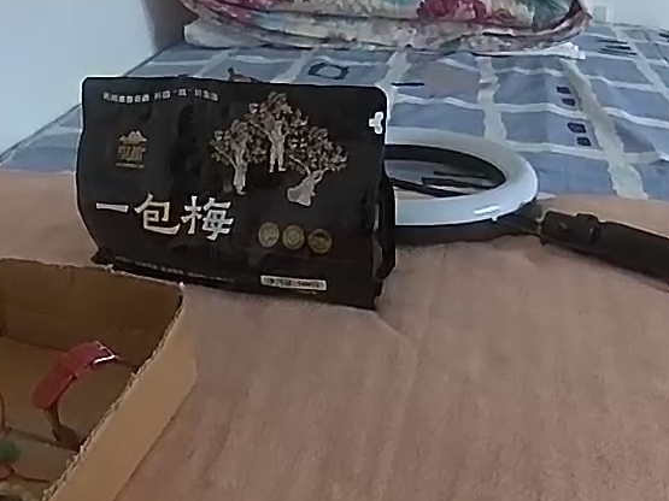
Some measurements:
Quick one: the black snack bag located at (250, 186) wider than 7 cm? (Y/N)

Y

In this image, would the box located at (1, 320) be right or left of the black snack bag located at (250, 186)?

left

To reach the box located at (1, 320) in this image, which way should the black snack bag located at (250, 186) go vertically?

down

